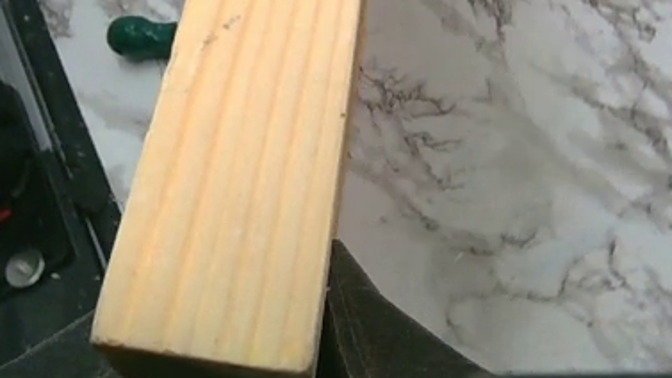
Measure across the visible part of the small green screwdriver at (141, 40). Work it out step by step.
Actual size: about 3.5 cm
Edge pixels: (141, 16), (141, 61)
Size in the image = 61 - 16 = 45 px
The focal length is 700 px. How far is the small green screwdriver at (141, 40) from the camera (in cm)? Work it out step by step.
Distance = focal length * actual size / size in the image = 700 * 3.5 / 45 = 54.4 cm
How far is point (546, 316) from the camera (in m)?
0.368
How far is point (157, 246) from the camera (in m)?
0.064
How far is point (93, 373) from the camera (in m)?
0.080
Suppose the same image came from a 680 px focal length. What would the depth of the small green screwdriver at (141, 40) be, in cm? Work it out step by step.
Distance = focal length * actual size / size in the image = 680 * 3.5 / 45 = 52.9 cm
